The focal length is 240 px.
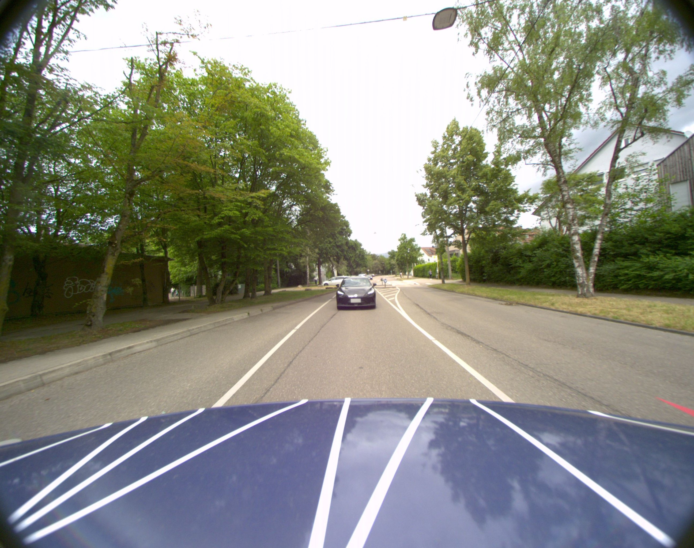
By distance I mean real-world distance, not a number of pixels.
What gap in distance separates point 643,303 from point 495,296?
18.1ft

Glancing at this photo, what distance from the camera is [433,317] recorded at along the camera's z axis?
8.90 m

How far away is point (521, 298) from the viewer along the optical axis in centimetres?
1172

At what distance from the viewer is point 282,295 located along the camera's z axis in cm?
2254

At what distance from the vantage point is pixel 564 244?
47.4ft

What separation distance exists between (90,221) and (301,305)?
13413mm

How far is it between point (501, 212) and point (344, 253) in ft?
77.2

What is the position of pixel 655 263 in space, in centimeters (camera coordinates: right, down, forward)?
(1222, -52, 970)

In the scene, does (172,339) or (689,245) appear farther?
(689,245)

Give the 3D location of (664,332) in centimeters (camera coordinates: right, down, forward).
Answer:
(752, 133, 579)

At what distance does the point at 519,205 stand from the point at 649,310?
10.5 meters

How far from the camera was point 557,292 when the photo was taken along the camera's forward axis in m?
13.6

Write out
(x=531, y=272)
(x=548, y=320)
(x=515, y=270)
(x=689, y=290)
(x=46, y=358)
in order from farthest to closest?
(x=515, y=270) > (x=531, y=272) > (x=689, y=290) > (x=548, y=320) > (x=46, y=358)

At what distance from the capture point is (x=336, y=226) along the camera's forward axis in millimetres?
20024

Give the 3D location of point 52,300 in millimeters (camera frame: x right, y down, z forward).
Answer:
(-15993, 1282, 13194)

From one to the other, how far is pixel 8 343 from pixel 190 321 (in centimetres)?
452

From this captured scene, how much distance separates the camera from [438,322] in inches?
316

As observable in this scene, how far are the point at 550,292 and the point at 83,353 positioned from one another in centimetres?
1967

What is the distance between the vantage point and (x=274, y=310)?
38.4 ft

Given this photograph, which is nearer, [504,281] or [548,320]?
[548,320]

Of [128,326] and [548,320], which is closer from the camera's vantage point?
[548,320]

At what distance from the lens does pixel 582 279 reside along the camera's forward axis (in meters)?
9.38

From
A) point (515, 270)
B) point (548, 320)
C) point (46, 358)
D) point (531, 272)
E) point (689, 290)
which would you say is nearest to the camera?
point (46, 358)
